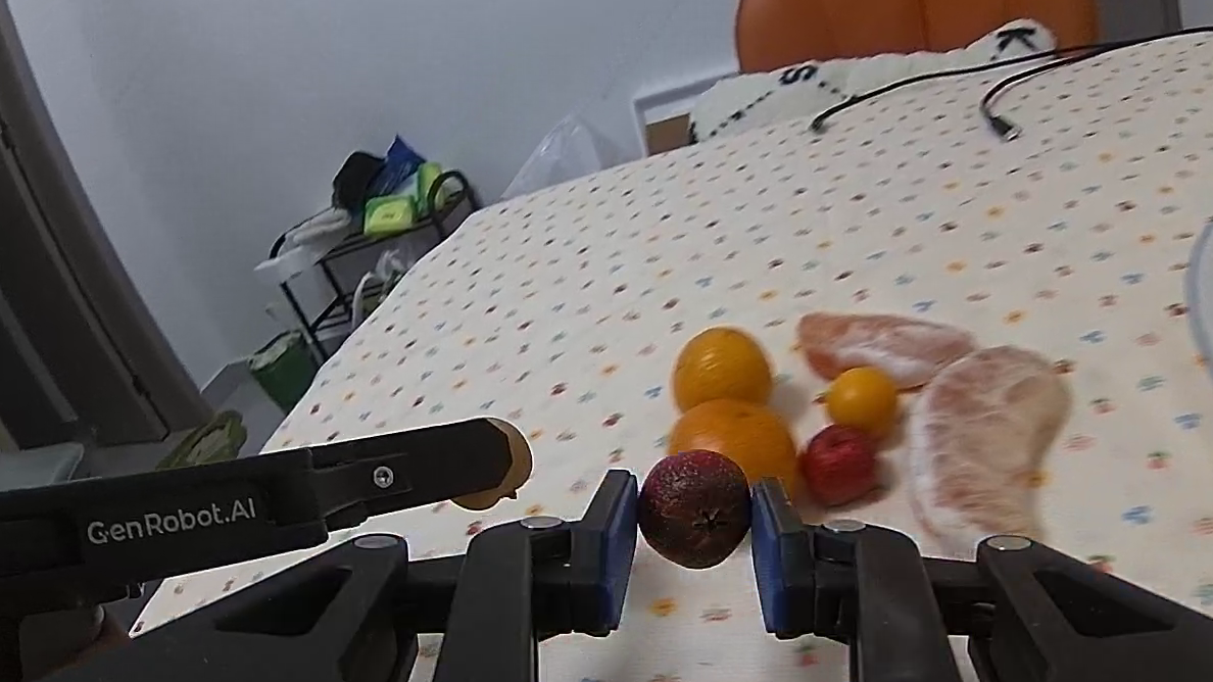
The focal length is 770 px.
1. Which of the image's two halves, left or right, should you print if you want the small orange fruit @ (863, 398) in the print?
Right
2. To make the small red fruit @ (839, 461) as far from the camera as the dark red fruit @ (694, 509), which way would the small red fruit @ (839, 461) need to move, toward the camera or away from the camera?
Toward the camera
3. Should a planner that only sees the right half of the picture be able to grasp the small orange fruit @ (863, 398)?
Yes
